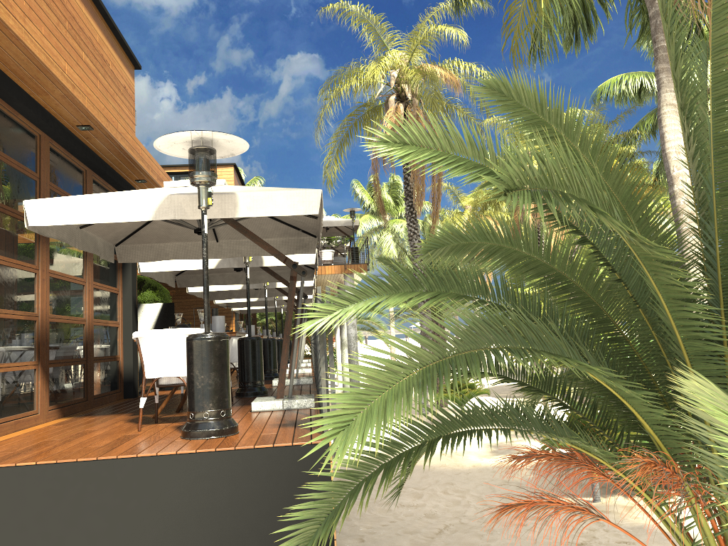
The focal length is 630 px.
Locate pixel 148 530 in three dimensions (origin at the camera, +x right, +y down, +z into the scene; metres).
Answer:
(-1.30, 1.62, 3.79)

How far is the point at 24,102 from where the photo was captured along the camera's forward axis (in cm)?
558

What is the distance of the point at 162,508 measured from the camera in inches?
150

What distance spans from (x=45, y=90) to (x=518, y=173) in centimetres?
490

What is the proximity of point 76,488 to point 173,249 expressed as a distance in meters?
3.99

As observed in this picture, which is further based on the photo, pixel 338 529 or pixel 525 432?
pixel 338 529

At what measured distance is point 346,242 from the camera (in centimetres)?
2732

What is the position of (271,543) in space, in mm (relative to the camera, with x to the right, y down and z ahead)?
(-565, 1721, 3840)

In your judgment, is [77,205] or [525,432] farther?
[77,205]

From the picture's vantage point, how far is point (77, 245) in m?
6.20

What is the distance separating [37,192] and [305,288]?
847 centimetres

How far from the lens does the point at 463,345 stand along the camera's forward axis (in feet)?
9.76

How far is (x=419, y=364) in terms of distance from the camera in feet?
9.29

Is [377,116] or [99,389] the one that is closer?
[99,389]

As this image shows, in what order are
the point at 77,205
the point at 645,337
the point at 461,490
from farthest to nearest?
the point at 461,490 > the point at 77,205 > the point at 645,337

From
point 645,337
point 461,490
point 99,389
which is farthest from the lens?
point 461,490

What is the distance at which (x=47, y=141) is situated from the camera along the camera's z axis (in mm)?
6380

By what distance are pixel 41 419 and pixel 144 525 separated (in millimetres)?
2726

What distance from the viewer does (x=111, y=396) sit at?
8008mm

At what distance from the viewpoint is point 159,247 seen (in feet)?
24.4

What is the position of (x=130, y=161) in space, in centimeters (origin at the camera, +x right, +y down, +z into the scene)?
(-290, -124, 784)

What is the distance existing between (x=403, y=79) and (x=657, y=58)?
1043cm

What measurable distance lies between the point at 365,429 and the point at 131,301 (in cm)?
695
